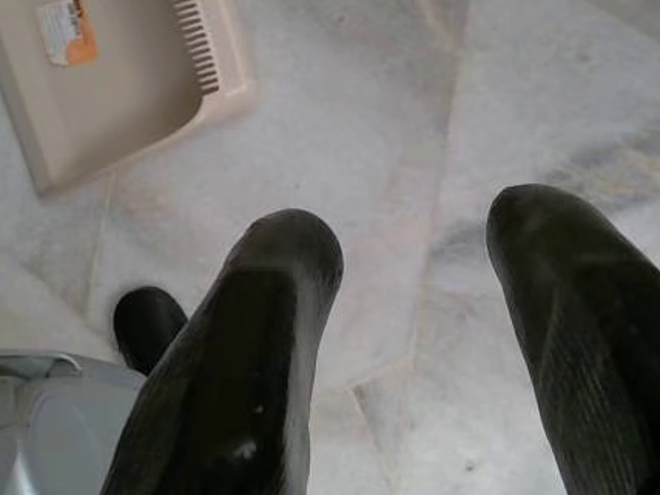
Input: Along the viewing direction, how far away is the dustpan near x=94, y=20?
A: 159 centimeters B: 262 centimeters C: 97 centimeters D: 59 centimeters
Output: D
Input: If you measured straight from the dustpan near x=94, y=20 to the point at x=196, y=101 with a ruler, what would you get?
A: 13 centimeters B: 35 centimeters C: 8 centimeters D: 21 centimeters
Output: A
Input: If I drew a straight line from the point at x=45, y=36 to the point at x=340, y=484, how long would it be?
A: 54 centimeters B: 38 centimeters
Output: A
Input: Okay, the point at x=28, y=492 versus the point at x=312, y=19: which one's closer to the camera?
A: the point at x=312, y=19 B: the point at x=28, y=492
Output: B
Input: Give me the range from the camera to the point at x=196, y=101.
A: 87 centimeters B: 184 centimeters C: 60 centimeters D: 126 centimeters
Output: C
Input: Find the depth of the point at x=6, y=330.
A: 98 centimeters B: 40 centimeters C: 154 centimeters D: 62 centimeters
Output: D
